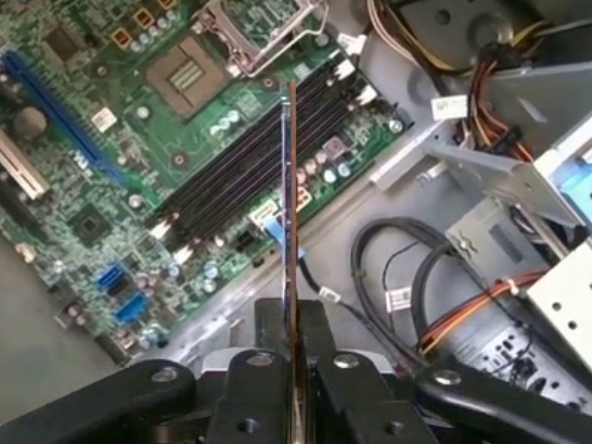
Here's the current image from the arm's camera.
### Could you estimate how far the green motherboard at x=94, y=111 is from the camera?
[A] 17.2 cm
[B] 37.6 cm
B

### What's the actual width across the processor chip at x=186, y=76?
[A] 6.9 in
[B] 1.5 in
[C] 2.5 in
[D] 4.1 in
B

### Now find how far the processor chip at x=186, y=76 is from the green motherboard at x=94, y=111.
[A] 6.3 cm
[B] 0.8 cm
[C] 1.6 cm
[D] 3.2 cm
A

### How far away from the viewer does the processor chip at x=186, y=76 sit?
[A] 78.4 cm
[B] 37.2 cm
B

